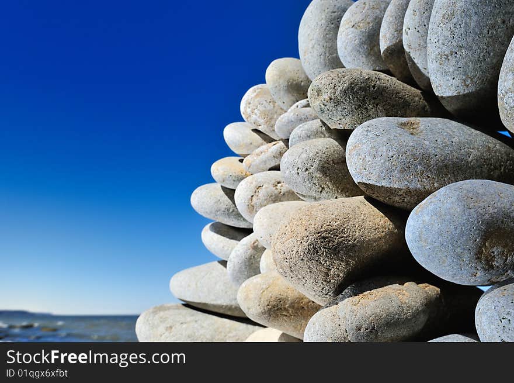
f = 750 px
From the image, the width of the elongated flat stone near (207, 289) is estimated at 0.064 m.
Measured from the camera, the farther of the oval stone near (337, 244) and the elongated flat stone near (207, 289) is the elongated flat stone.
